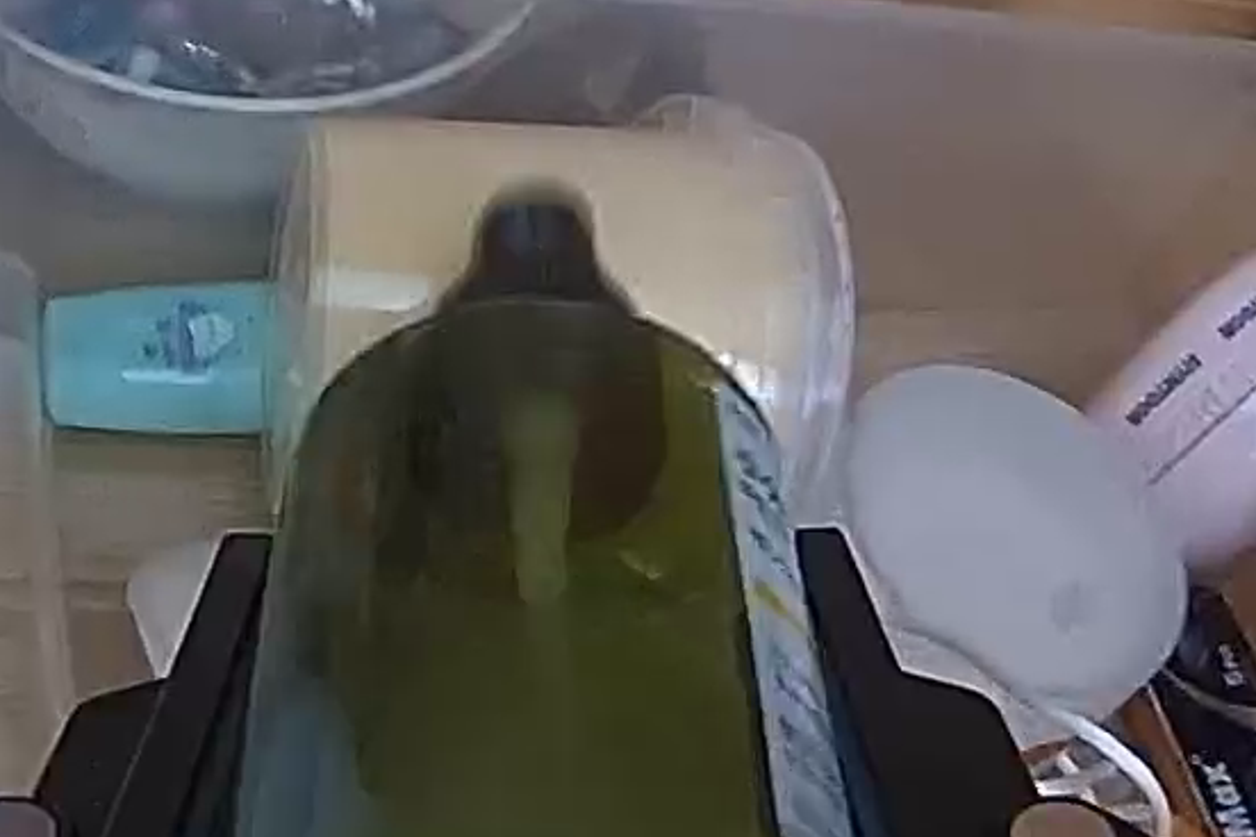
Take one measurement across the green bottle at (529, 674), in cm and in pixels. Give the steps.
Actual size ≈ 3.7 cm
Opposite edges: (257, 650), (824, 700)
Size in pixels = √((824 − 257)² + (700 − 650)²) = 569 px
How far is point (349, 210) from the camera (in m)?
0.163
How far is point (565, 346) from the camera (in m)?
0.095
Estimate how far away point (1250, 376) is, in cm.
20.8
